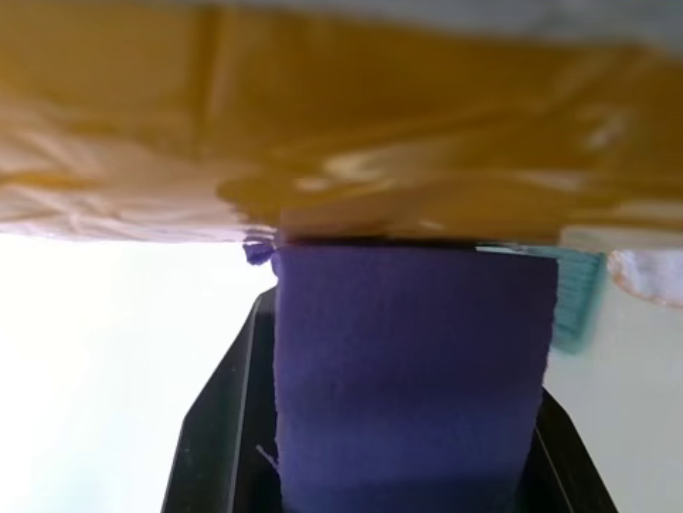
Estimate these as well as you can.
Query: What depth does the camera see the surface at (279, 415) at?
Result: 0.059 m.
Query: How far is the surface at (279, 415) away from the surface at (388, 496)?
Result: 0.015 m.
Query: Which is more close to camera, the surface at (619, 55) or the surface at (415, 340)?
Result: The surface at (619, 55).
